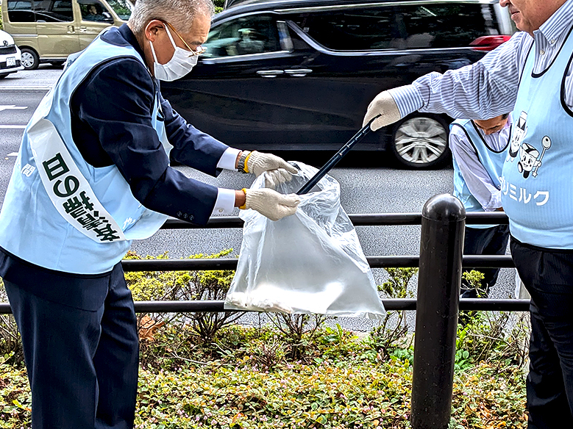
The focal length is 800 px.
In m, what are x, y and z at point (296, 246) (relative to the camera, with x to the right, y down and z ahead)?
(0.04, 0.11, 2.81)

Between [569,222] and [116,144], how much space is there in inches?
50.4

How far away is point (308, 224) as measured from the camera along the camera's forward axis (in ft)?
9.14

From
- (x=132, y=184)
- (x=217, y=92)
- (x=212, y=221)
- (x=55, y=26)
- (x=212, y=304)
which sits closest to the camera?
(x=132, y=184)

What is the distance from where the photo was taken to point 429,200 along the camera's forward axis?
9.47 ft

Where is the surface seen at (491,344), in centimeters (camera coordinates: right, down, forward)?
(103, 65, 394)

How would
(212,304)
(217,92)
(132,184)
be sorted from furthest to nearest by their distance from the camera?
1. (217,92)
2. (212,304)
3. (132,184)

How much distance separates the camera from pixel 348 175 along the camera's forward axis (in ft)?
29.7

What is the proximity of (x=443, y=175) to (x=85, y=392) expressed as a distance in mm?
6877

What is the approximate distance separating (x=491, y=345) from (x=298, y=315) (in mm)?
986

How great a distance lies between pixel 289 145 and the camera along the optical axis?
30.5ft

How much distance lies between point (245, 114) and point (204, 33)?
22.1ft

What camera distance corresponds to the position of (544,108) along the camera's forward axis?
2.14m

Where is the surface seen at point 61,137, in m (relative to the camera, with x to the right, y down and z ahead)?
(-0.63, -0.22, 2.32)

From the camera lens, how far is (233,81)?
9.14 meters

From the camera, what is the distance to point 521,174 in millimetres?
2226

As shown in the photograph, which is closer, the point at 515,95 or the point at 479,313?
the point at 515,95

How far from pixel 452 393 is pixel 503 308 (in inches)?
18.4

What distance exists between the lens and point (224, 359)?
13.2ft

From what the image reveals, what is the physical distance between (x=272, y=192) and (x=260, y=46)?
22.3 feet

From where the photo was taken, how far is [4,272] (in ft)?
7.97

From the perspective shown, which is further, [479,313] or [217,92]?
[217,92]

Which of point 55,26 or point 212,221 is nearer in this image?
point 212,221
